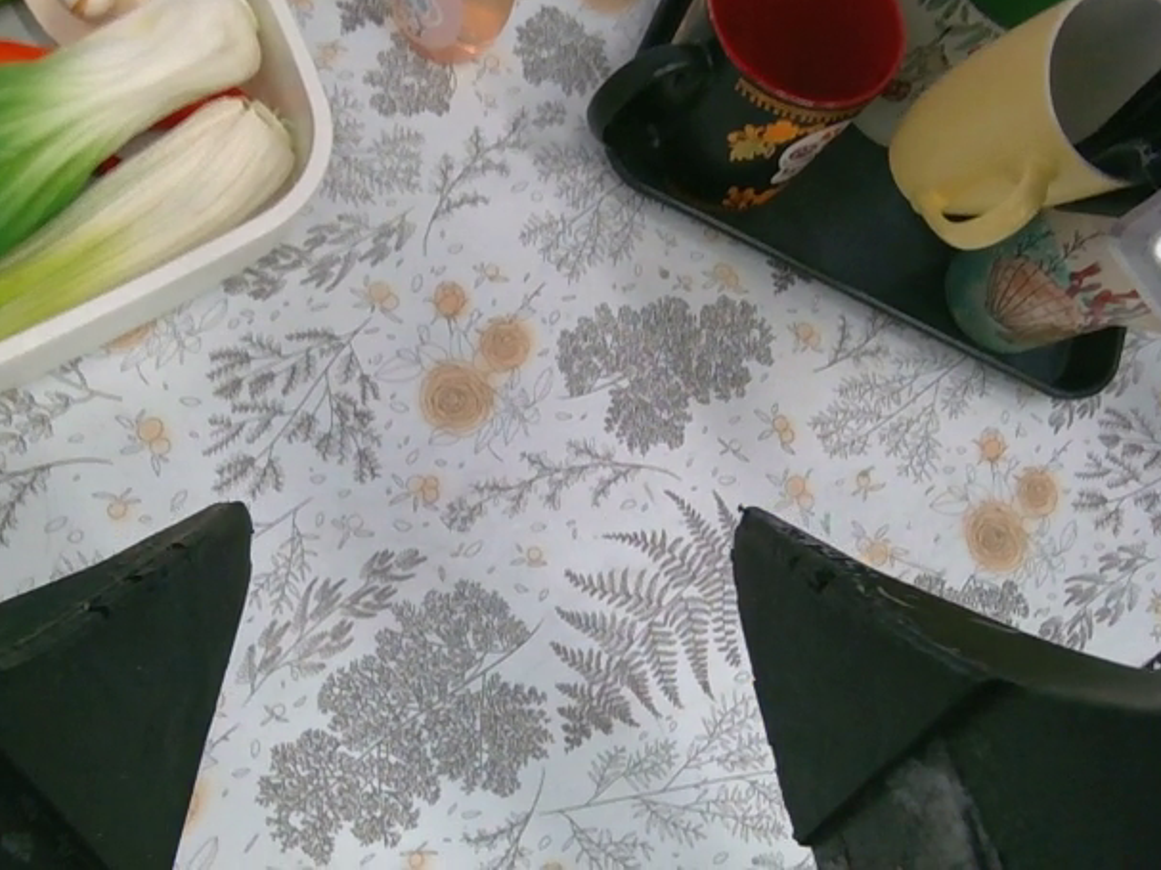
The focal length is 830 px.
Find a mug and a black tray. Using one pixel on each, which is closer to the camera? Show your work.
Mug: pixel (985, 163), depth ≈ 35.1 cm
Black tray: pixel (840, 228), depth ≈ 50.8 cm
Depths: 35.1 < 50.8
Closer to the camera: mug
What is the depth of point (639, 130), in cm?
46.5
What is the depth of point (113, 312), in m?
0.35
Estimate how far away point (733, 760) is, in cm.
42.6
